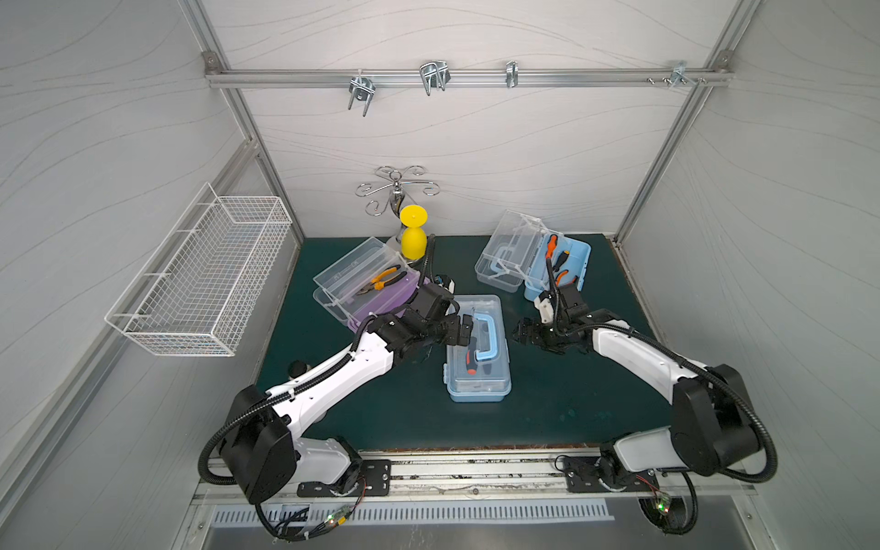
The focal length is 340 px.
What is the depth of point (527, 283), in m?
1.027
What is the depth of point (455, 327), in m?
0.708
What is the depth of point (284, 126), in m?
0.932
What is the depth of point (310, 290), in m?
1.006
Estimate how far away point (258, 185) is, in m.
0.998
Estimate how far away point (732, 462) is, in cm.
43.2
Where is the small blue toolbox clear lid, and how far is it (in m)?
(508, 260), 1.039 m
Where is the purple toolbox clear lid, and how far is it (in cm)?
(372, 272), 99.8 cm
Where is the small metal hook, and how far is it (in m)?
(512, 77), 0.801 m
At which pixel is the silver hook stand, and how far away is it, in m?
(392, 194), 0.966 m
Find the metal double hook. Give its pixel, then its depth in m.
(435, 75), 0.784 m
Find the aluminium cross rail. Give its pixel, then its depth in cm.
(217, 77), 78.3 cm
